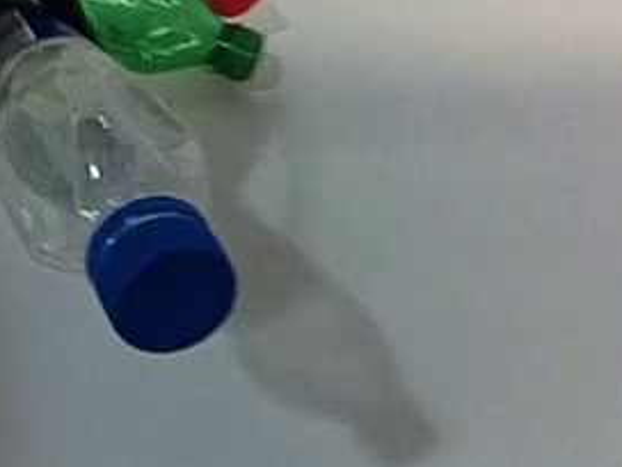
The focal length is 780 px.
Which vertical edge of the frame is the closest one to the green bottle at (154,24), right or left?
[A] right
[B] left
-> B
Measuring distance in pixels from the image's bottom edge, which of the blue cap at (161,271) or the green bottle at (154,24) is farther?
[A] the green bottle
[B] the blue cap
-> A
